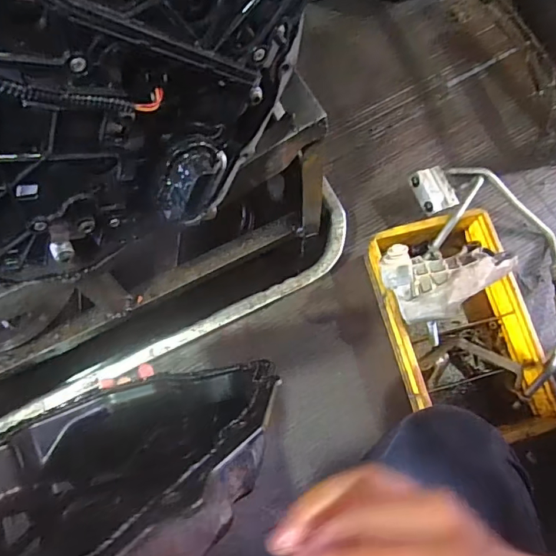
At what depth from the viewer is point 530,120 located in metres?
0.890

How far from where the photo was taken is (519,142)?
2.900 ft

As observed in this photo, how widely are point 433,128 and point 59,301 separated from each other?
711 mm

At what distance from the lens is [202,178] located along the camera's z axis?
0.339 meters

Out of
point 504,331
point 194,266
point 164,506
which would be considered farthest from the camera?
point 504,331

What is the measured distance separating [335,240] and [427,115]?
374 mm

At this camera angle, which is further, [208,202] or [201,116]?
[208,202]

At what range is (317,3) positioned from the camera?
97.7 cm

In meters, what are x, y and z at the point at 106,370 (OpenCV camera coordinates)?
(-0.243, 0.133, 0.677)

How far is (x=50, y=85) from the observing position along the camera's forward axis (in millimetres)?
236

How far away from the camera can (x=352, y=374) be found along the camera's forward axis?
2.485ft

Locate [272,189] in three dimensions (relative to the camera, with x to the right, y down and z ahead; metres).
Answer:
(-0.009, -0.166, 0.893)

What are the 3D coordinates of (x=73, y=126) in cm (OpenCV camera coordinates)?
(-11.1, -8.3, 26.3)

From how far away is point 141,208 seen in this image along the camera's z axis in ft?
1.239

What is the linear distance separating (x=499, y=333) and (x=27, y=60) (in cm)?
75.3

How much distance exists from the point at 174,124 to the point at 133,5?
0.324 feet

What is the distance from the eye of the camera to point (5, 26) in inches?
8.05

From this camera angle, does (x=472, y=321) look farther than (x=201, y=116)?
Yes

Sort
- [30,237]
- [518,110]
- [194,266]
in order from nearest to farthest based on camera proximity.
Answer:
[30,237]
[194,266]
[518,110]

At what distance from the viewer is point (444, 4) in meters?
0.985

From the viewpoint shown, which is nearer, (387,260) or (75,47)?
(75,47)

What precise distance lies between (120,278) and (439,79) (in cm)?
73.0

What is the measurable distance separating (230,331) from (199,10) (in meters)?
0.587
